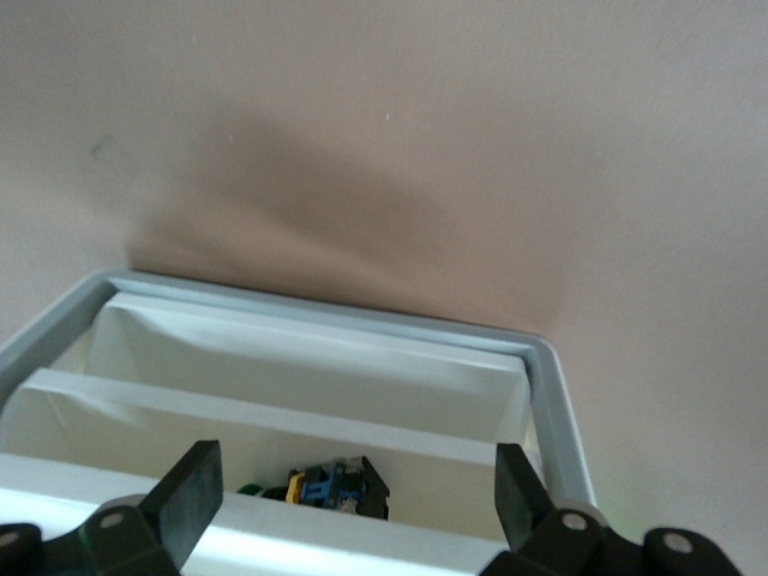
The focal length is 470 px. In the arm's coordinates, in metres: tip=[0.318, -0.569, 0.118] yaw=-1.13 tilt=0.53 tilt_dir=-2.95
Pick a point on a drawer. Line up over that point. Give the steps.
Drawer: at (301, 360)
Where the gripper would land: (399, 276)
Gap right in the image ≈ -0.058 m
Gap up in the image ≈ -0.052 m
Image right, in the arm's axes = (cos(yaw), sin(yaw)) = (cos(-1.13), sin(-1.13)) = (0.427, -0.904)
Image up, in the arm's axes = (-sin(yaw), cos(yaw)) = (0.904, 0.427)
Move = gap right × image right + gap up × image up = -0.058 × (0.427, -0.904) + (-0.052) × (0.904, 0.427) = (-0.072, 0.030) m
New position = tip + move = (0.318, -0.569) + (-0.072, 0.030) = (0.246, -0.539) m
Length of the move = √((-0.072)² + 0.030²) = 0.078 m
Lined up to begin with (within 0.02 m)? 0.078 ≥ 0.02, so no
